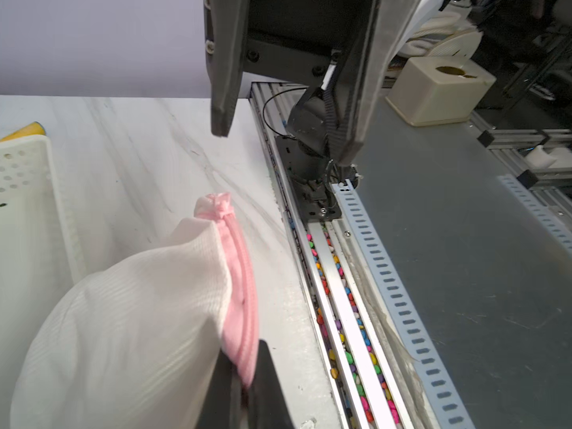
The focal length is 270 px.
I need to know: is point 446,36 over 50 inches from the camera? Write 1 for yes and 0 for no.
0
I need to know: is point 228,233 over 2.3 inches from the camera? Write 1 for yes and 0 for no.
1
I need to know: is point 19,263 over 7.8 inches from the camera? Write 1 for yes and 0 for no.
1
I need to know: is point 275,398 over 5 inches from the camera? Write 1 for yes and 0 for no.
0
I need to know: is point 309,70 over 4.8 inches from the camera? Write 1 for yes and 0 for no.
1
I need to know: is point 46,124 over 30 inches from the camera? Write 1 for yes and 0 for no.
0
